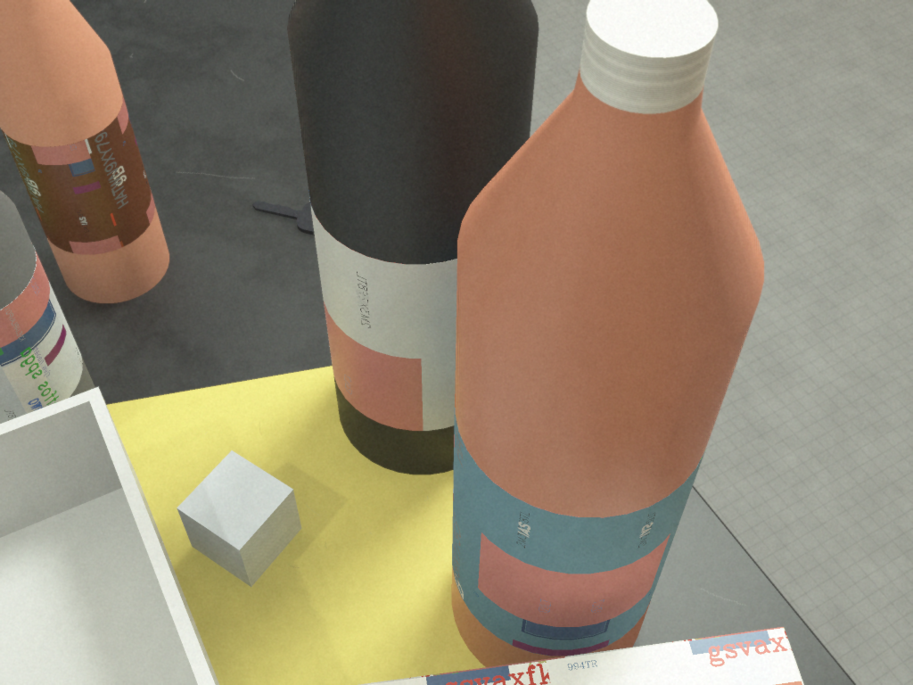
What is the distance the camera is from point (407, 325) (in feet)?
1.431

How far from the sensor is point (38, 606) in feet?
1.579

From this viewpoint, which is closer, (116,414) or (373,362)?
(373,362)

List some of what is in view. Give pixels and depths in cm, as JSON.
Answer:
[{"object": "block", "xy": [241, 517], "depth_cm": 47.2}]

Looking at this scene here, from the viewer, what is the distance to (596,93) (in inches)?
9.88

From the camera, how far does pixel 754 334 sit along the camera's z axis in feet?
5.374

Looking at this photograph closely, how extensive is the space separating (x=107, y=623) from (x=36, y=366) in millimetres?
119

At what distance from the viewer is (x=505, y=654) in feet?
1.459

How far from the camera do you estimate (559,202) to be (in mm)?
268

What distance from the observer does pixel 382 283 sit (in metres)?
0.419

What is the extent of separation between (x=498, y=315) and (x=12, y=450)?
0.901 ft

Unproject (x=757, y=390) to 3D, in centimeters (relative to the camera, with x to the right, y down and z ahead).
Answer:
(44.4, 7.0, 157.3)

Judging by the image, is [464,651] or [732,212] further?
[464,651]

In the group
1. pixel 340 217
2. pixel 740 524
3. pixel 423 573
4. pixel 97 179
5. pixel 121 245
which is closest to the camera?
pixel 340 217

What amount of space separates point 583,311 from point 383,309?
0.555 feet

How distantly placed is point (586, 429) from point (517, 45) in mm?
136

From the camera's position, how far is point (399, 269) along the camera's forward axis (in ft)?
1.346

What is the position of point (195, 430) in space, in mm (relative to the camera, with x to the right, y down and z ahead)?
(-133, 45, 544)
